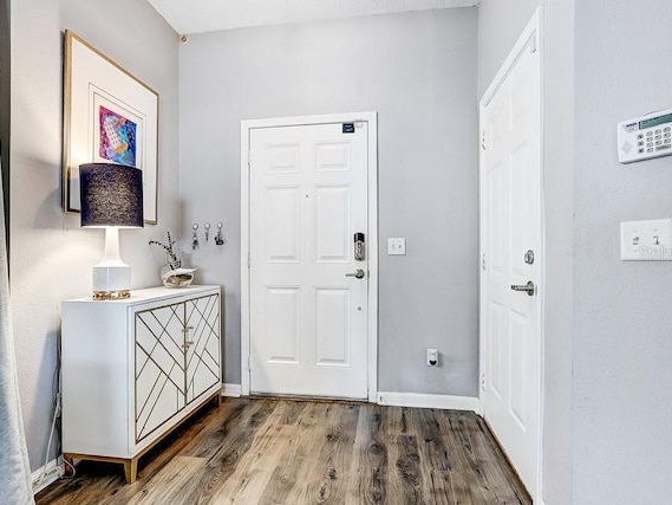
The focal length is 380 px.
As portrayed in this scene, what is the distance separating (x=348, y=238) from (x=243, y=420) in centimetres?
134

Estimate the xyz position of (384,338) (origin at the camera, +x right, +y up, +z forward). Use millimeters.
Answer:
(330, -589, 2561)

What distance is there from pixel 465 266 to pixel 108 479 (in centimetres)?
226

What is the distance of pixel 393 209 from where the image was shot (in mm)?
2550

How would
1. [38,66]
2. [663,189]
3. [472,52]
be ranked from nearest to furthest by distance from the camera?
1. [663,189]
2. [38,66]
3. [472,52]

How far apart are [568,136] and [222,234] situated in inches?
86.4

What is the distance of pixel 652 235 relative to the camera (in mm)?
1058

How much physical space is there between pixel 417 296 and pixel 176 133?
2.09 m

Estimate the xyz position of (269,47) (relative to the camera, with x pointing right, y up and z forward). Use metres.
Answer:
(-0.47, 1.46, 2.68)

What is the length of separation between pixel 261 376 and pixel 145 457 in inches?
36.1

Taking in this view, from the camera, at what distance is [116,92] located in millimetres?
2102

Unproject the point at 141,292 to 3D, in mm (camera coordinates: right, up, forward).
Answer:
(-1085, -224, 2079)

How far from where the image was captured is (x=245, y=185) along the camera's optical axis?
8.83 feet

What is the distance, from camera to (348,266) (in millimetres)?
2595

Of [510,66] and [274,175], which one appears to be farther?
[274,175]

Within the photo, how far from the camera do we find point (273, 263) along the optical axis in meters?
2.68

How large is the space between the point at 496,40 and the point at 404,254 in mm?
1330

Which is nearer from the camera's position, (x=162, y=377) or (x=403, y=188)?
(x=162, y=377)

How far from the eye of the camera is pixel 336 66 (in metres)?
2.60

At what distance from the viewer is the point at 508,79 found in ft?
6.10

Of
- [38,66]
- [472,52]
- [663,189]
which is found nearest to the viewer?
[663,189]

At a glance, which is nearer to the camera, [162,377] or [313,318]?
[162,377]

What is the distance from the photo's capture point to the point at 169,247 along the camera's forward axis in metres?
2.59
